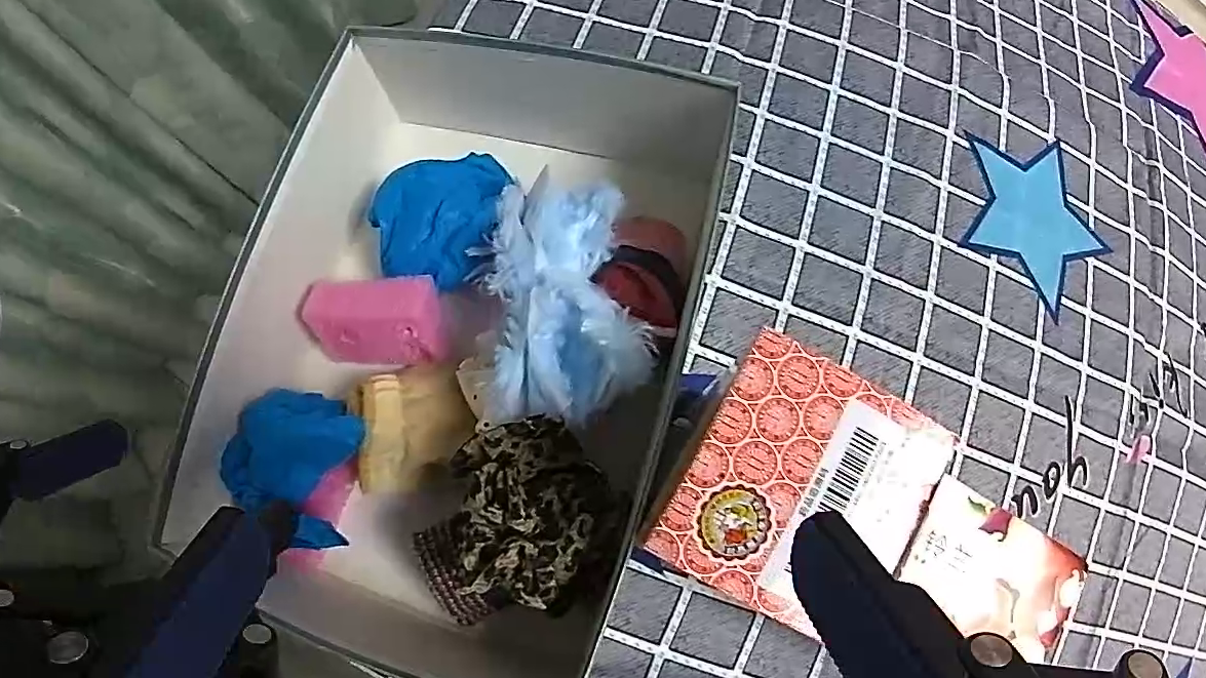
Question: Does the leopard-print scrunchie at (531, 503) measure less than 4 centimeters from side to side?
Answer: No

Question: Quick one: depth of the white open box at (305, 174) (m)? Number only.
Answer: 0.297

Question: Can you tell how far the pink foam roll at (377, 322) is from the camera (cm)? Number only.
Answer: 30.1

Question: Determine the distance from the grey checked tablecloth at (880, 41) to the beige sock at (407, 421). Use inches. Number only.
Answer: 15.0

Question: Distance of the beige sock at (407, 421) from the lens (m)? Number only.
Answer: 0.294

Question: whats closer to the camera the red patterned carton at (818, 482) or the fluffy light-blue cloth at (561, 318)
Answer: red patterned carton

